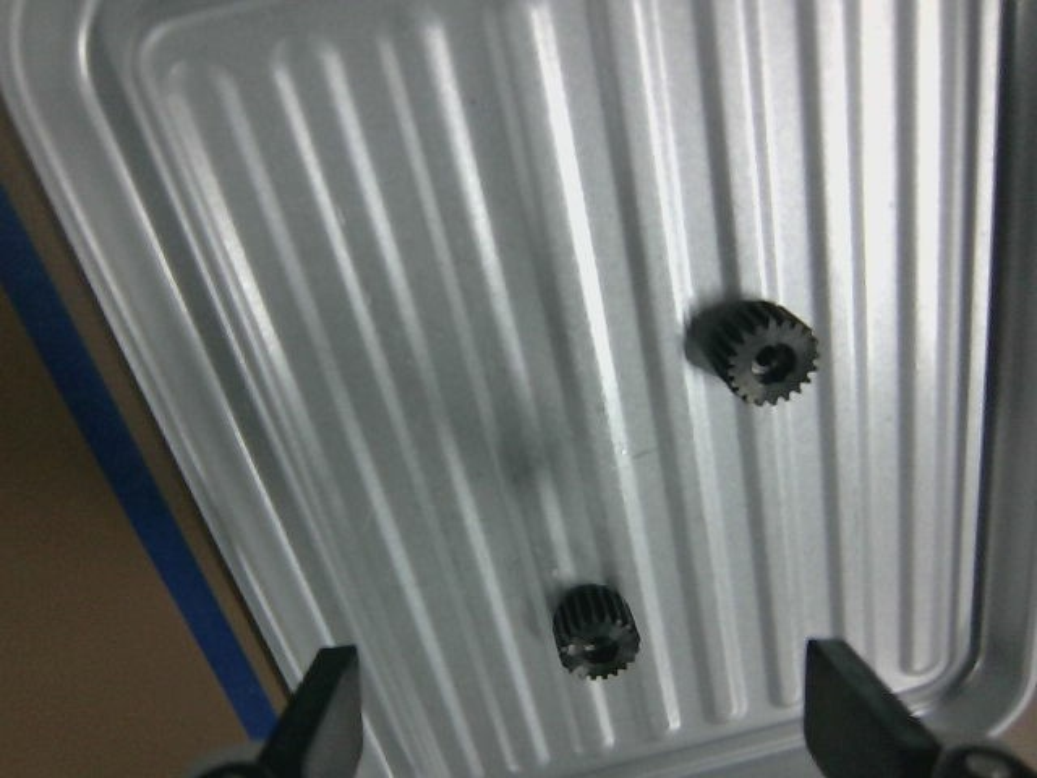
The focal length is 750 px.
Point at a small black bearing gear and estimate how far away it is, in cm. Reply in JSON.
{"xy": [595, 631], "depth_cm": 18.9}
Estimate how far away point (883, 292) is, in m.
0.17
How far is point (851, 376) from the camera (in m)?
0.18
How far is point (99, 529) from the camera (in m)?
0.18
